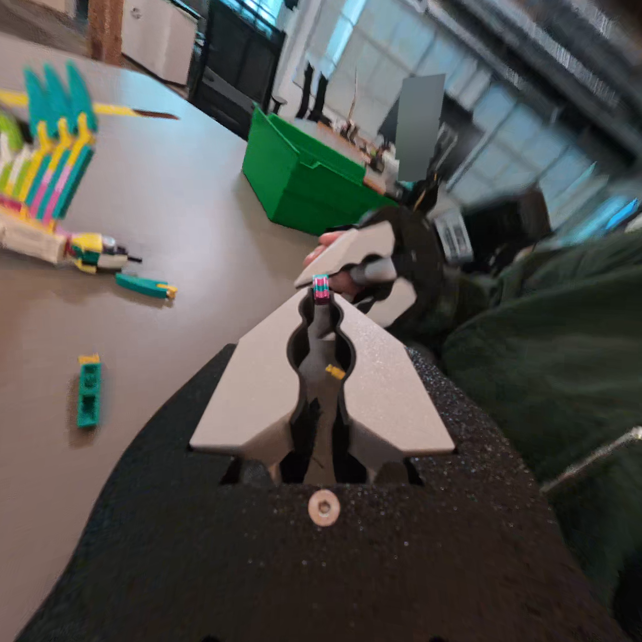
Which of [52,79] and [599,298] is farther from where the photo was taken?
[599,298]

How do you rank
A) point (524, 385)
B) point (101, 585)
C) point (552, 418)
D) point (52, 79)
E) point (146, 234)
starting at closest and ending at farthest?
point (101, 585), point (52, 79), point (552, 418), point (524, 385), point (146, 234)

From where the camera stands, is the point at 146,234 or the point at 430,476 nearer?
the point at 430,476

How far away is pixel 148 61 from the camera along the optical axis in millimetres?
3235

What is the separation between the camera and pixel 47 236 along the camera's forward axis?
0.539 ft

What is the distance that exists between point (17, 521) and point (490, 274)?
464 millimetres

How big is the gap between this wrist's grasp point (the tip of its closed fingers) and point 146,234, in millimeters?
196

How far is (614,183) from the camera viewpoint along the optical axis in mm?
4921

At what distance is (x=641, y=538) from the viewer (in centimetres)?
12.6

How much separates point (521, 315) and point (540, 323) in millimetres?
16

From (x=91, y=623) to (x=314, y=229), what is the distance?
0.453 meters

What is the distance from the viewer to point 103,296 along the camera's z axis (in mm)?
182

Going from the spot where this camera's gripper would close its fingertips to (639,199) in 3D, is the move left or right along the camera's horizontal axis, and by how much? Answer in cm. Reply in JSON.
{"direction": "right", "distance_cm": 532.7}

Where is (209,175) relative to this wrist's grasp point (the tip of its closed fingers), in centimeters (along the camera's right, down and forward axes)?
(-17.1, -20.9, 26.1)

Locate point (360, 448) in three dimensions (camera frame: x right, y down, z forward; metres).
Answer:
(0.010, 0.034, 0.072)

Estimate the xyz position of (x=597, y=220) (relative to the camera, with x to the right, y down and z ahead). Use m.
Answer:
(5.069, -1.835, 4.935)

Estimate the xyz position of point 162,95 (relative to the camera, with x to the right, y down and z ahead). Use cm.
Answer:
(-33.8, -48.2, 57.4)

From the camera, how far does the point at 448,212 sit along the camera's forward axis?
0.233 metres

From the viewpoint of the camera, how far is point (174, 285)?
221mm

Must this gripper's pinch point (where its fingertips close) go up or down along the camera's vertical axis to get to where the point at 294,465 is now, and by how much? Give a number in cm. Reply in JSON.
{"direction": "down", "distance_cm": 10.5}

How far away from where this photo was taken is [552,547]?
48 millimetres

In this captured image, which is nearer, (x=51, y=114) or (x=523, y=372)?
(x=51, y=114)

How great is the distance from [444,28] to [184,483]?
7.032 meters

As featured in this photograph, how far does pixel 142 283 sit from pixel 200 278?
0.053 meters

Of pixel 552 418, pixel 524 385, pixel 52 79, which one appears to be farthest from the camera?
pixel 524 385

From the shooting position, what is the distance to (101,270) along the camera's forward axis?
0.642 ft

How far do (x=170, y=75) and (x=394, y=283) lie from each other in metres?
4.806
